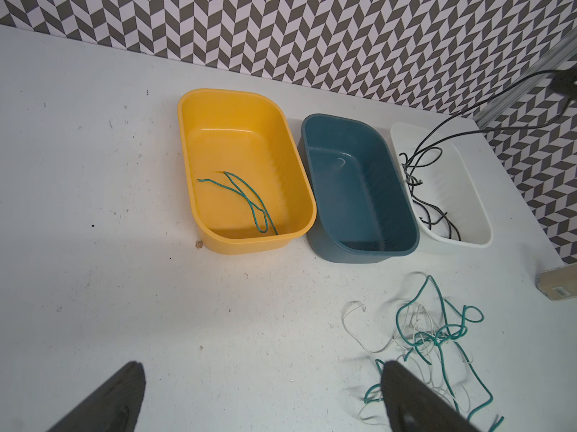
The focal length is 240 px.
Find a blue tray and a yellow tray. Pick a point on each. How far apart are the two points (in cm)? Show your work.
Blue tray: at (364, 228), depth ≈ 42.1 cm
Yellow tray: at (236, 138), depth ≈ 43.6 cm
Difference across the image ≈ 26.8 cm
Depth difference = 43.6 - 42.1 = 1.5 cm
Total distance = sqrt(difference across the image^2 + depth difference^2) = sqrt(26.8^2 + 1.5^2) = 26.8 cm
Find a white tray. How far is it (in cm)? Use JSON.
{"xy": [448, 189], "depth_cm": 49.5}
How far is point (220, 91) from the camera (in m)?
0.39
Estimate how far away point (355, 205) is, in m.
0.44
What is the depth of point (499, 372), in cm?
37.0
